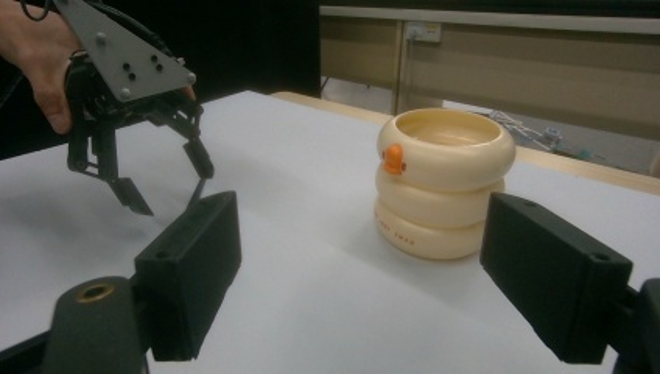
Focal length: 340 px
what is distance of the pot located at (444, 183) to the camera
23.6 cm
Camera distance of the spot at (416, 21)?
157.6 cm
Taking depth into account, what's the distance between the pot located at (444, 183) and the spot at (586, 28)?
145.1 cm
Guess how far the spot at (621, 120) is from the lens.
132.0 cm
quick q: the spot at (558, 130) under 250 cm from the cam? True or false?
true
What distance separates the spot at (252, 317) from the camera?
23.6 cm
